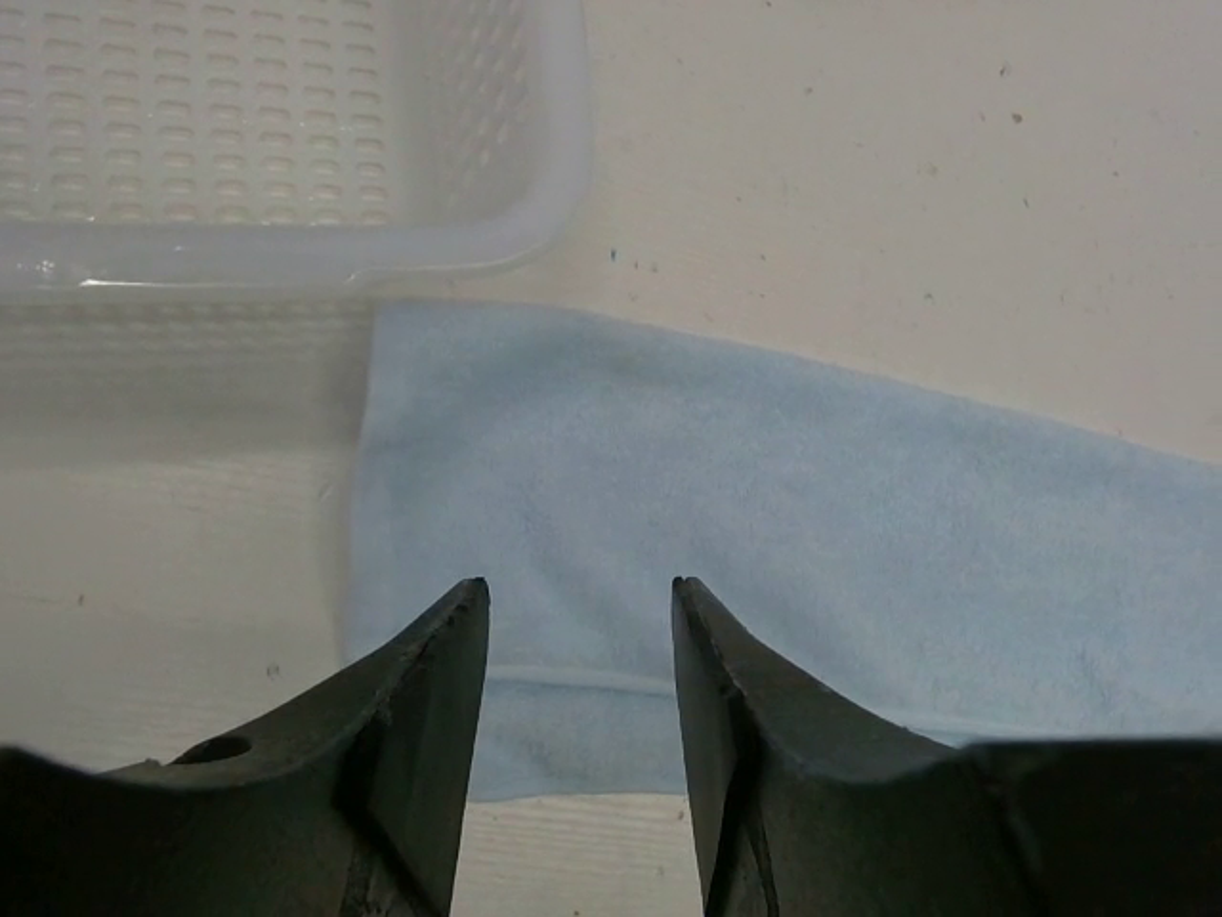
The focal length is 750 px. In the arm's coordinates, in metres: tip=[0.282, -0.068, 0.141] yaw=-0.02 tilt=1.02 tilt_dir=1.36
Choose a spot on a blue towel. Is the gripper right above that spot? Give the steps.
Blue towel: pixel (986, 572)
Going straight down, the gripper lands at: (489, 583)
Gap right in the image ≈ 0.229 m
Gap up in the image ≈ 0.005 m
Image right, in the arm's axes = (cos(yaw), sin(yaw)) = (cos(-0.02), sin(-0.02)) = (1.000, -0.020)
Image up, in the arm's axes = (-sin(yaw), cos(yaw)) = (0.020, 1.000)
Move = gap right × image right + gap up × image up = 0.229 × (1.000, -0.020) + 0.005 × (0.020, 1.000) = (0.229, 0.000) m
Goal = tip + move = (0.282, -0.068) + (0.229, 0.000) = (0.511, -0.068) m
Length of the move = √(0.229² + 0.000²) = 0.229 m
Lined up (within 0.02 m)? 0.229 ≥ 0.02, so no
